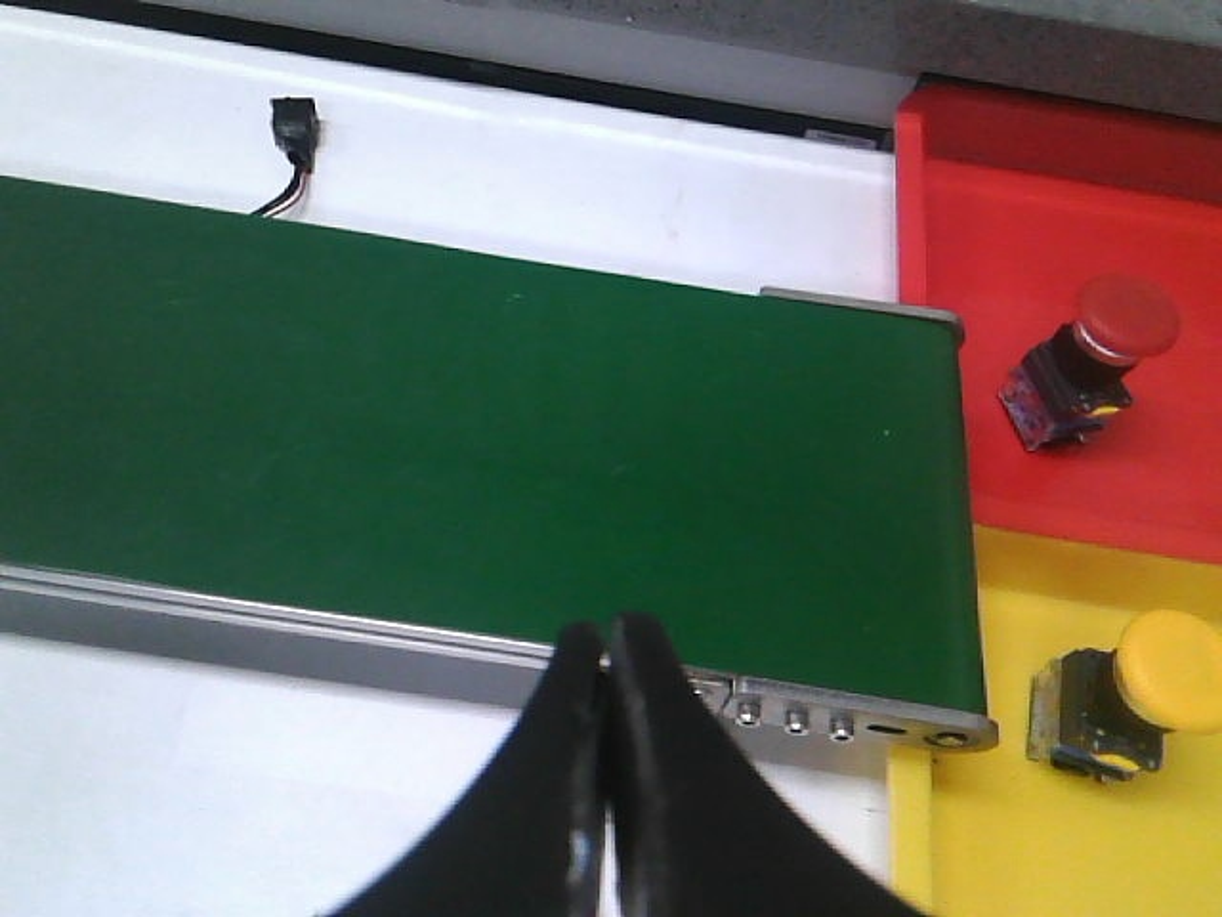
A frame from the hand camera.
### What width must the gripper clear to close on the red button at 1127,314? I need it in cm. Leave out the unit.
3.6

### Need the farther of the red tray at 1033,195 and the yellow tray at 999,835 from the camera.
red tray

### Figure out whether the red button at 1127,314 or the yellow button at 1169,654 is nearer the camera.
yellow button

